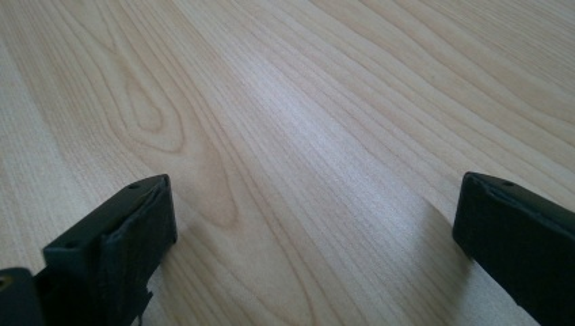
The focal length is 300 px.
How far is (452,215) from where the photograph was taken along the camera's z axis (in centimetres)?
10.0

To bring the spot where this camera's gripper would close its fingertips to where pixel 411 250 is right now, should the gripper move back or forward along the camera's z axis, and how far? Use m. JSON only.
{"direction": "back", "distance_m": 0.018}

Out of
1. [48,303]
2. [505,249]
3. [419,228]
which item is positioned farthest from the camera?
[419,228]

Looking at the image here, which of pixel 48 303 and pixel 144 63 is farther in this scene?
pixel 144 63

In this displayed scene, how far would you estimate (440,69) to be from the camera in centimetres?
12.9

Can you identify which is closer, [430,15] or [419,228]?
[419,228]

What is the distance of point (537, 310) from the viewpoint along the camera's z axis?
6.4 cm

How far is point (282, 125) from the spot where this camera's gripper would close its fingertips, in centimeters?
2.6

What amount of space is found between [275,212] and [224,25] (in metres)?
0.10

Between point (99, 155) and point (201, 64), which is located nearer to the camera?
point (99, 155)

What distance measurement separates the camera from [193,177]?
0.347 ft

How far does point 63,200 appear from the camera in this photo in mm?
102

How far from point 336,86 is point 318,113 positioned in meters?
0.02

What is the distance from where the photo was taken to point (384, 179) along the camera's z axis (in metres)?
0.10

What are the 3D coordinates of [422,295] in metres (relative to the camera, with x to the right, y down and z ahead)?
(0.041, 0.040, 0.088)

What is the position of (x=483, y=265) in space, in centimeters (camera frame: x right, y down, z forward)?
(5.2, 2.7, 7.7)

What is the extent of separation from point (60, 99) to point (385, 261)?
0.14 m

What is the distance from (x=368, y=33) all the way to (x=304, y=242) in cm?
10.3

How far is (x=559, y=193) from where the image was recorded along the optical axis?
4.06 inches

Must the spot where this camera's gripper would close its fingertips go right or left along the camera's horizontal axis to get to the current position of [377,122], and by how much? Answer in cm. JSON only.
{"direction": "right", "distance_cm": 2.7}

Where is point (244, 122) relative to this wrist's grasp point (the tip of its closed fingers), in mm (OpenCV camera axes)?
(-25, -24, 4)

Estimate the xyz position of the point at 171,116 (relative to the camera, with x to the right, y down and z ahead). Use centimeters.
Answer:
(-4.6, -1.9, 11.8)

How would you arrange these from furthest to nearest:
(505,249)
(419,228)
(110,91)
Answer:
1. (110,91)
2. (419,228)
3. (505,249)

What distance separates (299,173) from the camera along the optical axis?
107 millimetres

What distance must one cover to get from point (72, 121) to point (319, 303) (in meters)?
0.12

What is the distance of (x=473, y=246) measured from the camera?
0.265 ft

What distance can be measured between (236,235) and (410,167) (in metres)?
0.07
